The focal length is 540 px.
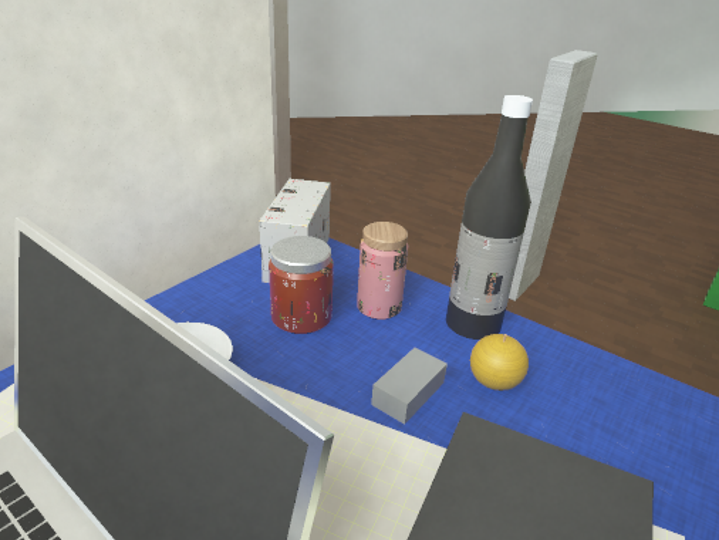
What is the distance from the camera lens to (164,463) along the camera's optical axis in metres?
0.367

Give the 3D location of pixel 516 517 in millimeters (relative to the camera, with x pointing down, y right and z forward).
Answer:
(213, 135, 459)

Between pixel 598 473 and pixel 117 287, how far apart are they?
45.0 cm

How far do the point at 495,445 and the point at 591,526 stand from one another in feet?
0.349

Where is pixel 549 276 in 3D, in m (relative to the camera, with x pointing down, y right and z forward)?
(0.027, 0.756, 2.143)

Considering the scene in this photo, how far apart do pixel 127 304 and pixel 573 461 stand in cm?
42.3

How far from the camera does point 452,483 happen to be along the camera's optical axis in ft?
1.593

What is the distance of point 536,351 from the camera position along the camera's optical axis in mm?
692

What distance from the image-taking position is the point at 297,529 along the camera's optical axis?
11.54 inches

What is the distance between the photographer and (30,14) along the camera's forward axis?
0.579 metres

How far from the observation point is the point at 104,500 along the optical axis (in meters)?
0.430

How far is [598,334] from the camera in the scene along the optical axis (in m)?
1.829

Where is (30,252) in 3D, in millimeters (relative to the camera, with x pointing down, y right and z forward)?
(-14, -273, 449)

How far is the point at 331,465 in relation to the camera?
525 millimetres

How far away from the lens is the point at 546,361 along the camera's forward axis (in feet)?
2.217
